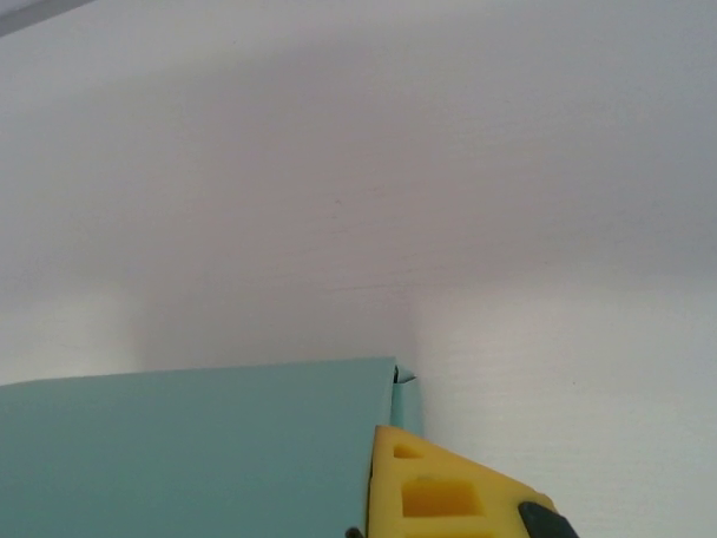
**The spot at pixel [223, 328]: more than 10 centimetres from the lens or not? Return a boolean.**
True

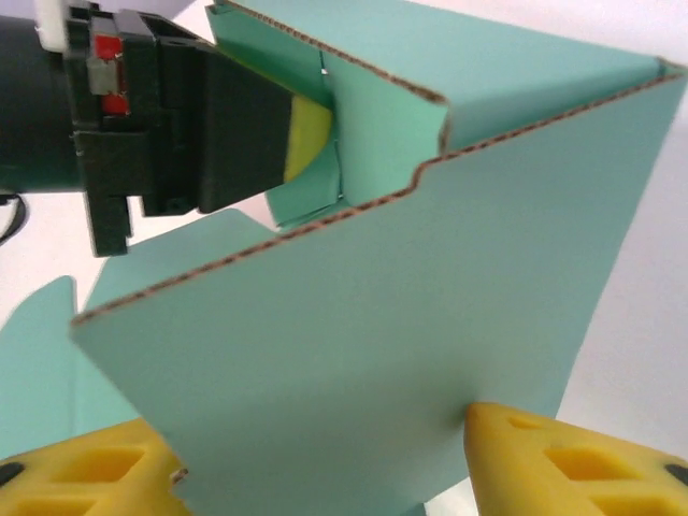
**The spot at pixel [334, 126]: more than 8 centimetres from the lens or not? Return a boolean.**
True

